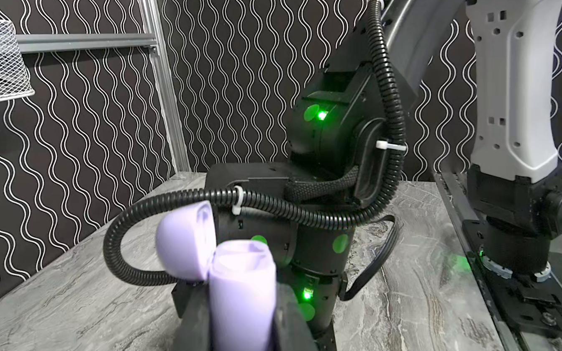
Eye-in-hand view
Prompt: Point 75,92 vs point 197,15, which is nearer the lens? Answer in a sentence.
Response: Point 75,92 is nearer.

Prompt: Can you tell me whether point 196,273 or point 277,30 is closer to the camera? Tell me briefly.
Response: Should be point 196,273.

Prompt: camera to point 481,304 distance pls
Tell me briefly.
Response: Depth: 39.7 centimetres.

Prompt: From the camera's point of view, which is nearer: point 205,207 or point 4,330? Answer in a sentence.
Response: Point 205,207 is the nearer one.

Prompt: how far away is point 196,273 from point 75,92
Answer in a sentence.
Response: I get 70.8 centimetres.

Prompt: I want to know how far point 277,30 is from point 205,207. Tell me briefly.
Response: 68.1 centimetres or so.

